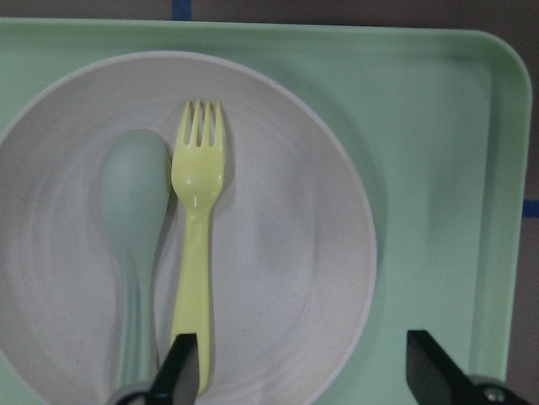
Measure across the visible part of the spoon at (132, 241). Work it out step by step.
Real span ≈ 14.2 cm
Edges: (129, 384), (136, 130)
Apparent span = sqrt((136 - 129)^2 + (384 - 130)^2) = 254 px
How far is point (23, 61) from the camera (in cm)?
20.3
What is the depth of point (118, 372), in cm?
22.0
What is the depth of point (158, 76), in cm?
18.8
